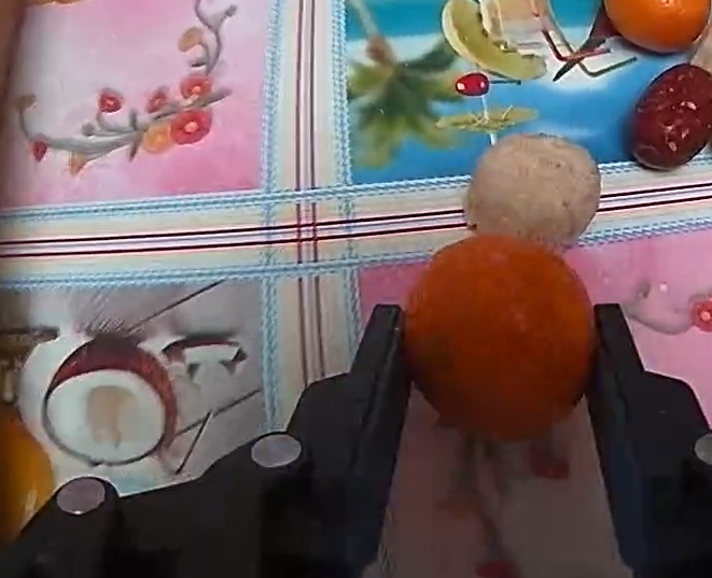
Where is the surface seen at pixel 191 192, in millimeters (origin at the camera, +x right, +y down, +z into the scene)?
(-43, -23, 166)

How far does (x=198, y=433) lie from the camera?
14.0 centimetres

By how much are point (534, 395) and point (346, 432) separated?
0.110 feet

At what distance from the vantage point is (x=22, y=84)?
0.19 m

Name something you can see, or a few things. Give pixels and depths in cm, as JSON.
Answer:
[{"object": "orange", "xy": [499, 336], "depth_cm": 10.5}]

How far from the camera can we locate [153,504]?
82 millimetres

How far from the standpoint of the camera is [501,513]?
5.05 inches

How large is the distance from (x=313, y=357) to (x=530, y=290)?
57 mm

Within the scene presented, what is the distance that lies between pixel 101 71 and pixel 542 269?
0.15 m

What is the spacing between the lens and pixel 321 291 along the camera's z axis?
152 millimetres

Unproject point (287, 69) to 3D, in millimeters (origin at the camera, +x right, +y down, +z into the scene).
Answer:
(-21, -61, 181)

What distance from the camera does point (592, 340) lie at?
107 millimetres

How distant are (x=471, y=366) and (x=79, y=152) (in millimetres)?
127

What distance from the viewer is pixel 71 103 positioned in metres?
0.18

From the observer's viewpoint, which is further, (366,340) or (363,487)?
(366,340)

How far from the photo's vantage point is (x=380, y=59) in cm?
18.1

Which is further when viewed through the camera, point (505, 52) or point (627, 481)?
point (505, 52)

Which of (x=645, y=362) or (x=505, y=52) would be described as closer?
(x=645, y=362)
